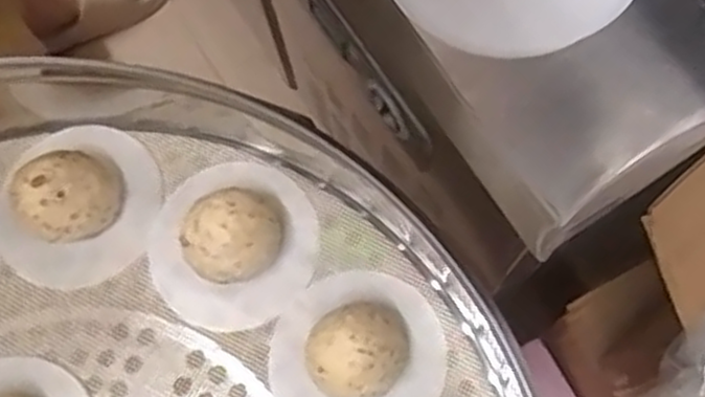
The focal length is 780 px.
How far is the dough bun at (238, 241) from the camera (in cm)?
43.4
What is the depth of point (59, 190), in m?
0.42
